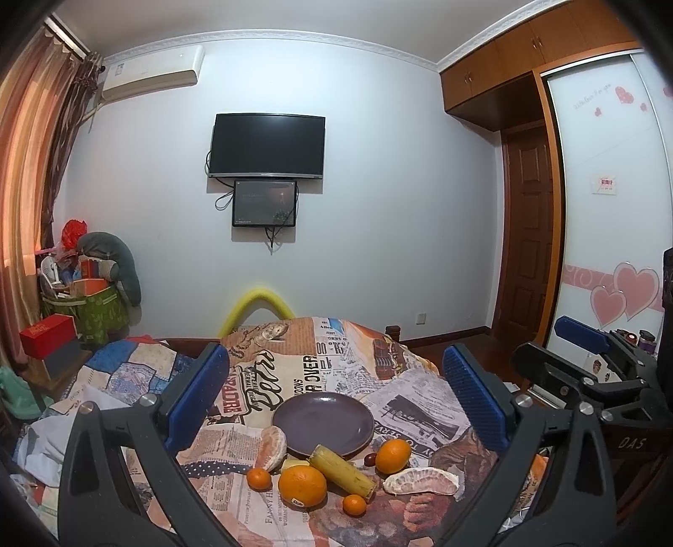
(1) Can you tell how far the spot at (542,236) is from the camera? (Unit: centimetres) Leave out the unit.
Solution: 163
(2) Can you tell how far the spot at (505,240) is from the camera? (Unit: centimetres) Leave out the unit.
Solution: 204
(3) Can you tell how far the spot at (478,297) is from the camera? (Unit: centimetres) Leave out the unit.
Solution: 221
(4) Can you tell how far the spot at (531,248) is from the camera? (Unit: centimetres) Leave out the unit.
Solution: 175
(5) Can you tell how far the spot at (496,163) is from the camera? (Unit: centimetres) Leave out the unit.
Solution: 204
